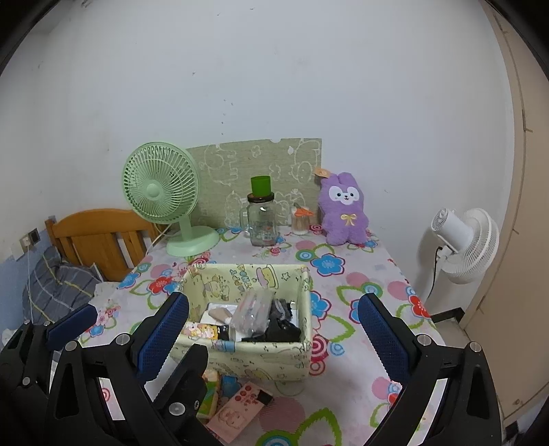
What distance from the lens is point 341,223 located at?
1.808 ft

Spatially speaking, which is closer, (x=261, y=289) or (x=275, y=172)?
(x=261, y=289)

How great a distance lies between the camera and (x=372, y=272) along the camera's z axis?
0.45m

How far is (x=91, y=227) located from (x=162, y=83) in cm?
70.5

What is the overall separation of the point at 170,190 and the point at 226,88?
36.6cm

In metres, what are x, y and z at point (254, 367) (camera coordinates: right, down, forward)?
(-0.023, 0.164, 0.225)

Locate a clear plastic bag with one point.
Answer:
(252,309)

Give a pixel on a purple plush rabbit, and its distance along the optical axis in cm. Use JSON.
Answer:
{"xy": [343, 212], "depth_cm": 55.4}

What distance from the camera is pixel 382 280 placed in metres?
0.42

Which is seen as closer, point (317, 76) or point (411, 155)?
point (317, 76)

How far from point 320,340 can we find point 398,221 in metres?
0.59

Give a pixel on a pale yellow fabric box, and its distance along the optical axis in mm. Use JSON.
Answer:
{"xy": [260, 356], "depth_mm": 211}

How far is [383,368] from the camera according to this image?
0.773ft

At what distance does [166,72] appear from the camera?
1.578 feet

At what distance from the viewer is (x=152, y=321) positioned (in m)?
0.08

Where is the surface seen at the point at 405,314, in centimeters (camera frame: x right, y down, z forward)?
(25.0, 14.9, 32.2)

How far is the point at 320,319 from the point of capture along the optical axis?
1.130ft

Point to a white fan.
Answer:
(463, 237)

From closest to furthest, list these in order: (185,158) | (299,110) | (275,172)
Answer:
(185,158) → (299,110) → (275,172)

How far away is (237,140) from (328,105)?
0.30 metres

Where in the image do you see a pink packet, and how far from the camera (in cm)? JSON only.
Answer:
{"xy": [236, 410], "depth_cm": 19.6}

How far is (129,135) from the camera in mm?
576
